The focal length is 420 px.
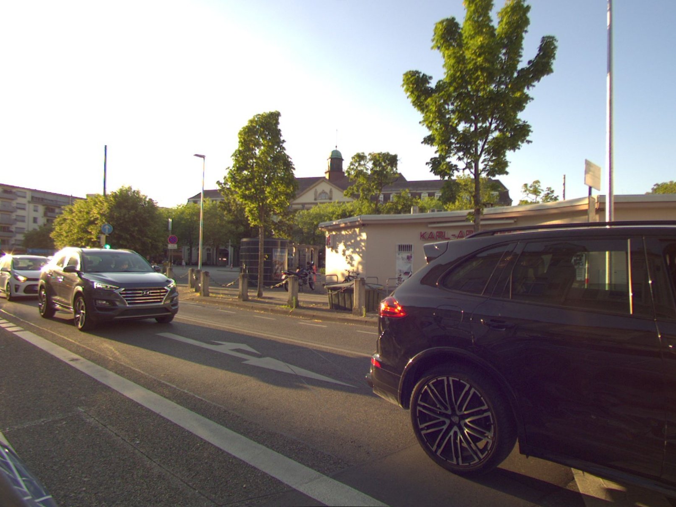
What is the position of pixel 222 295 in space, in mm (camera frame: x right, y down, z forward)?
(-5410, 1899, 19878)

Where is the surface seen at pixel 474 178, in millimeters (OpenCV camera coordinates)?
(3474, -1853, 10673)

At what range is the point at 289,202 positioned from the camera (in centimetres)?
1734

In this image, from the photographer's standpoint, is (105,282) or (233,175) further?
(233,175)

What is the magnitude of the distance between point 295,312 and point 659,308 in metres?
11.4

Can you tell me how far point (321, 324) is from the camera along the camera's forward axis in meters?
11.5

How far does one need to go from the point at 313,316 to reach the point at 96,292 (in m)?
5.81

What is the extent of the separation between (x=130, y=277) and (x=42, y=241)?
80.9 meters

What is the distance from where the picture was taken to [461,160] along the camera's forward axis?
1029cm

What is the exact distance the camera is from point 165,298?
906 centimetres

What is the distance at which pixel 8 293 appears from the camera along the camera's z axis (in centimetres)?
1382

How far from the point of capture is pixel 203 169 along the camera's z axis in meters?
23.2

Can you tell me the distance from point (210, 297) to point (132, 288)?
1005 cm

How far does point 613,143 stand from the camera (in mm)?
7931

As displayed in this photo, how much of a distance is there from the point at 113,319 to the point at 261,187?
28.0ft

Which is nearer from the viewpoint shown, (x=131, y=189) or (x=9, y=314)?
(x=9, y=314)

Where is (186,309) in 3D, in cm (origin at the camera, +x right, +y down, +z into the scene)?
(-500, 178, 1394)

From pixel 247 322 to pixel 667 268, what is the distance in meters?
9.60

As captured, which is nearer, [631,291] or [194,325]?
[631,291]

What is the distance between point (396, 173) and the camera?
111 feet

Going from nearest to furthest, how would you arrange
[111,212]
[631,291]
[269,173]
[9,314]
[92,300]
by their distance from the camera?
[631,291]
[92,300]
[9,314]
[269,173]
[111,212]

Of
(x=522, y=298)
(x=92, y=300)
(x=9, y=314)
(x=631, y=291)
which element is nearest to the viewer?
(x=631, y=291)

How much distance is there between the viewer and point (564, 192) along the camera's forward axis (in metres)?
41.9
